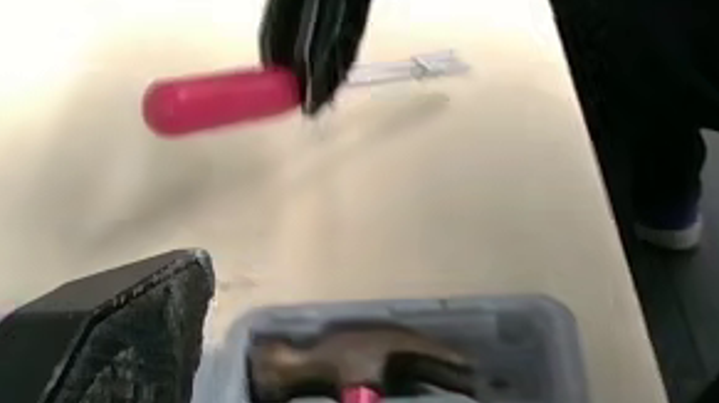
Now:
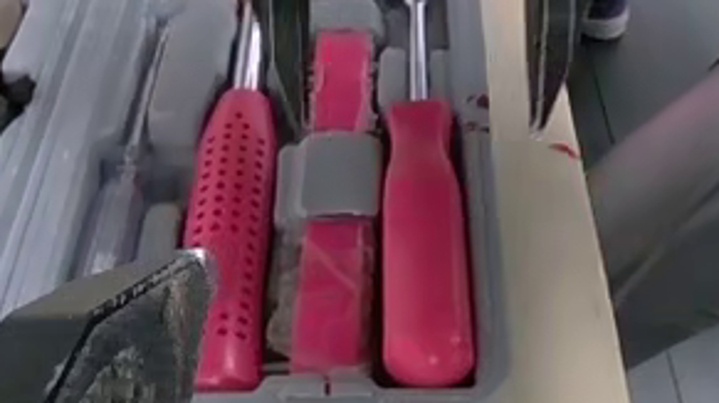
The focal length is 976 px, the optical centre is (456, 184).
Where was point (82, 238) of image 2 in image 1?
out of view
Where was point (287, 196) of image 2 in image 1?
out of view
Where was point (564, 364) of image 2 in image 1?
out of view
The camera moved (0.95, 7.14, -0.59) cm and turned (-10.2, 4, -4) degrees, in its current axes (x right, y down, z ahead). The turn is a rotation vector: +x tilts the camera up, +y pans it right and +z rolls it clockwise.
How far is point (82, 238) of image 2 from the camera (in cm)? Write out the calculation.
Same point in image 1: out of view, so can't triangulate
Depth by eye ≈ 24.7 cm
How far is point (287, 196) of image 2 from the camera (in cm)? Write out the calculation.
Same point in image 1: out of view, so can't triangulate
Depth by eye ≈ 25.6 cm
